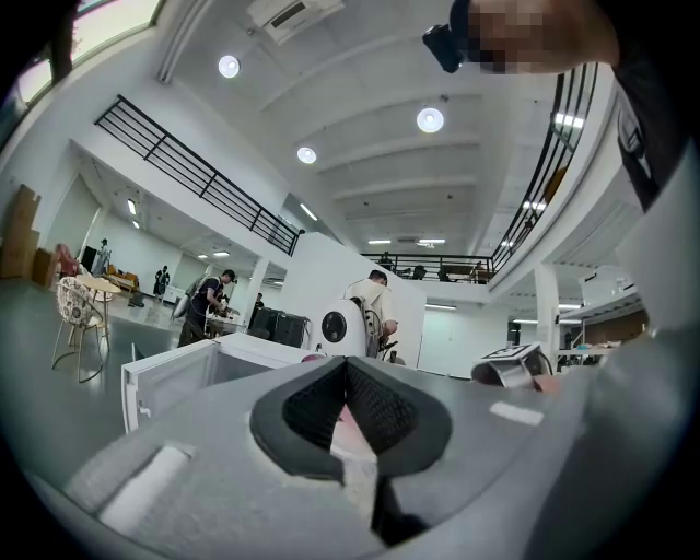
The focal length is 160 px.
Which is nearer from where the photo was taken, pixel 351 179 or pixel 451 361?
pixel 451 361

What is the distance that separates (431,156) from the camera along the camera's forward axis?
3.701 metres

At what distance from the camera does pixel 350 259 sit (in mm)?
3913

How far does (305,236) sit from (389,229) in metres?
3.597

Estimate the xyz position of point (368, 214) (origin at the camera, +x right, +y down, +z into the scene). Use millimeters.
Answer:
(758, -2571, 6391)

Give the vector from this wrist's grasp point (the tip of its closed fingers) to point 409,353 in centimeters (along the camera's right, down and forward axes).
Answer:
(109.7, 133.0, 266.6)

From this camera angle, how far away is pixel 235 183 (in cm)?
330.5

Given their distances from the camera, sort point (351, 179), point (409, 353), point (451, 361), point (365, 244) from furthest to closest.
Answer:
point (365, 244) > point (351, 179) > point (451, 361) > point (409, 353)

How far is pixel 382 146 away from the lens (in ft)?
12.387

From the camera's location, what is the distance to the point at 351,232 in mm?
7460

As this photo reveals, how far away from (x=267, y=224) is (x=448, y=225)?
20.869 feet

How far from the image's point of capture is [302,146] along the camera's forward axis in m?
4.054

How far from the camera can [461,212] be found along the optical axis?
4.998 meters

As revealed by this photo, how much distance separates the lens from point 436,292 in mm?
4449

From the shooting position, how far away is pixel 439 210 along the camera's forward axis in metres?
5.223

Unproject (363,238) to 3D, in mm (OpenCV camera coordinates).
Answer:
(678, -1864, 7622)

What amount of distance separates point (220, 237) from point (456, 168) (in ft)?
21.544

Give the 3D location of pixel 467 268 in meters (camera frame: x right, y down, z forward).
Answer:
(3.545, -0.300, 4.337)

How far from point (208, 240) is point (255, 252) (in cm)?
135.8

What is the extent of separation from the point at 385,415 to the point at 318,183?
260.20 inches

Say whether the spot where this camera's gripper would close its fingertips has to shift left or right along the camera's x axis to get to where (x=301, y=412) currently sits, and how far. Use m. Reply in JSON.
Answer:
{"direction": "left", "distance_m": 0.030}

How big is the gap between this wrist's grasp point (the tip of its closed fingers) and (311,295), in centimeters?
400.5

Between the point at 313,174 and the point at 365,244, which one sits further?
the point at 365,244

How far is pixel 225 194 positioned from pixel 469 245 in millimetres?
8384

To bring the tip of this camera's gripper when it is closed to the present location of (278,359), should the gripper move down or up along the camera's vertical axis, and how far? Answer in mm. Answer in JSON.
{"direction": "down", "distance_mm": 219}

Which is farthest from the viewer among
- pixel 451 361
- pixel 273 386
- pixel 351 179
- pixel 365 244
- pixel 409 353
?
pixel 365 244

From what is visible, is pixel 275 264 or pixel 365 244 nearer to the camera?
pixel 275 264
